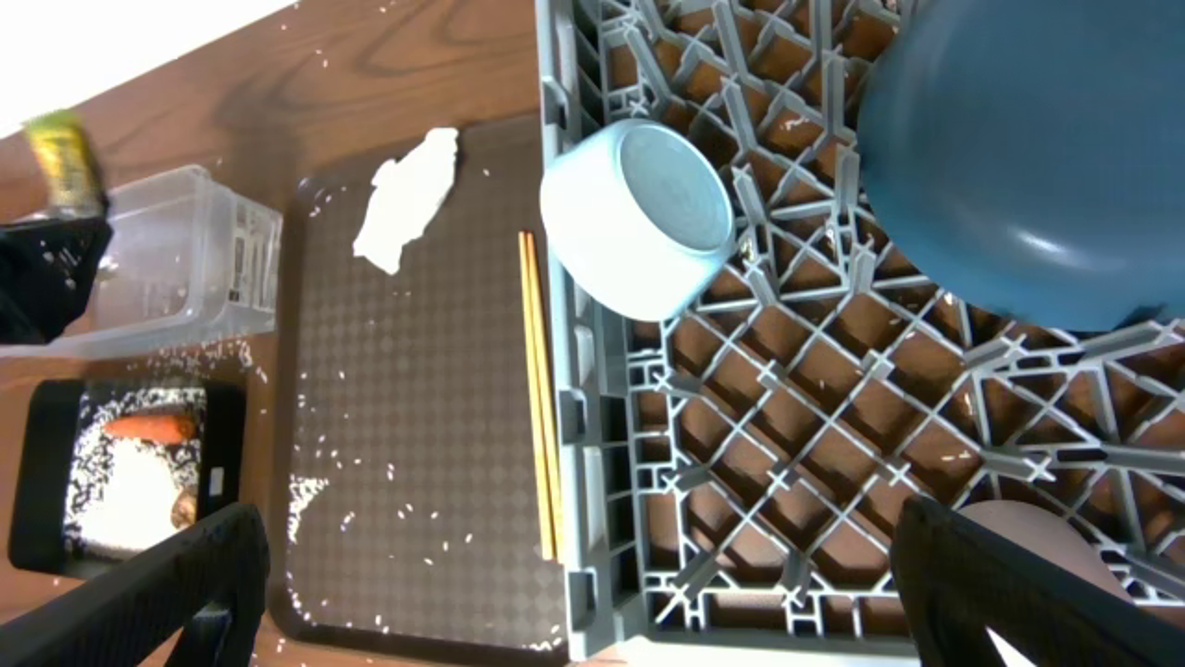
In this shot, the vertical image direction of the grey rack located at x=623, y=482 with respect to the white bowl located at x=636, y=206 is down.
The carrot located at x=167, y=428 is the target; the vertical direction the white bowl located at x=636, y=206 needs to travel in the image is down.
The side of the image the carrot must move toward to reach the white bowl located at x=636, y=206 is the right.
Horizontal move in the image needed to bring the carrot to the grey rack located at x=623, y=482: right.
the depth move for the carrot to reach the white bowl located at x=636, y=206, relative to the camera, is closer
